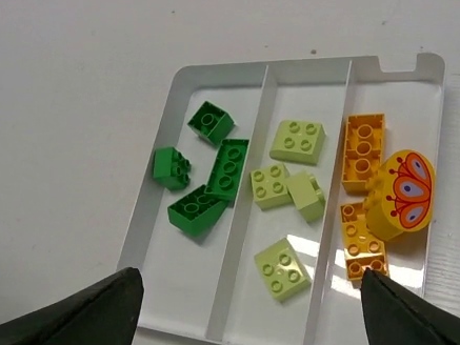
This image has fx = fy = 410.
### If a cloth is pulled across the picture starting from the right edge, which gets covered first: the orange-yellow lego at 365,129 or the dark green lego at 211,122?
the orange-yellow lego

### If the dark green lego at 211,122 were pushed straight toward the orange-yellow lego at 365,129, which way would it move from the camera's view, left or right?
right

